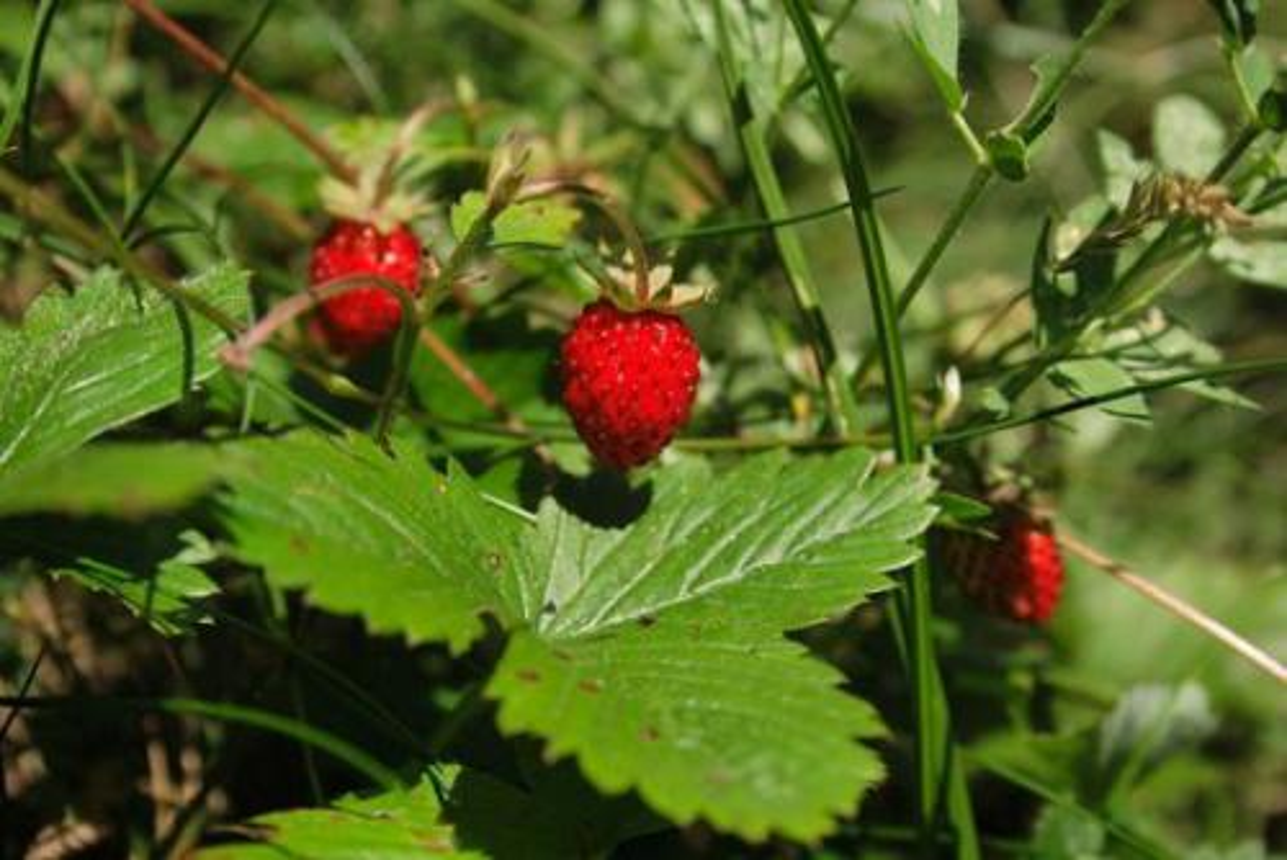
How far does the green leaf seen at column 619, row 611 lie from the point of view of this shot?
Roughly 232 mm.
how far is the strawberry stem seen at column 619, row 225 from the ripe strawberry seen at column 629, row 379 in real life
Roughly 14 mm.
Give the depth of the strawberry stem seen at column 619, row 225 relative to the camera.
Roughly 233 mm.
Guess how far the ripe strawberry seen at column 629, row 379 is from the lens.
Roughly 232 mm.
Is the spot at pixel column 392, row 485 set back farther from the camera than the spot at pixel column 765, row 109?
No.
